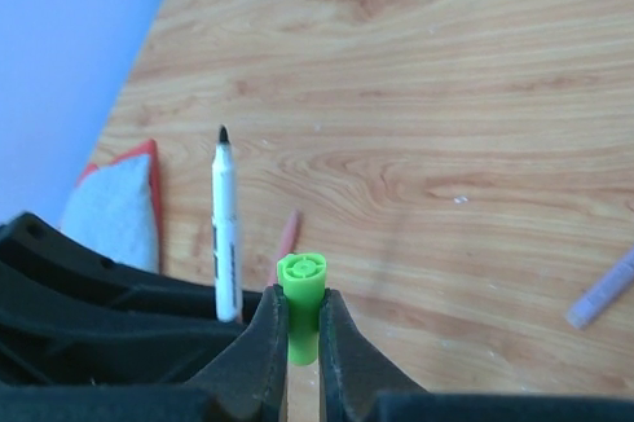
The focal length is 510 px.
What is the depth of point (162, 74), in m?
0.686
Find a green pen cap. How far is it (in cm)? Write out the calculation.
Location: (302, 272)
Edges: (302, 254), (302, 364)
Size in the image = 364 − 254 = 110 px
Physical size ≈ 3.1 cm
Depth = focal length × physical size ÷ size in the image = 510 × 3.1 ÷ 110 = 14.4 cm
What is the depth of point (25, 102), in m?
0.702
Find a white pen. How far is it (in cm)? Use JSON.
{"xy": [227, 223], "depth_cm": 18.5}
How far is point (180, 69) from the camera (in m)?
0.661
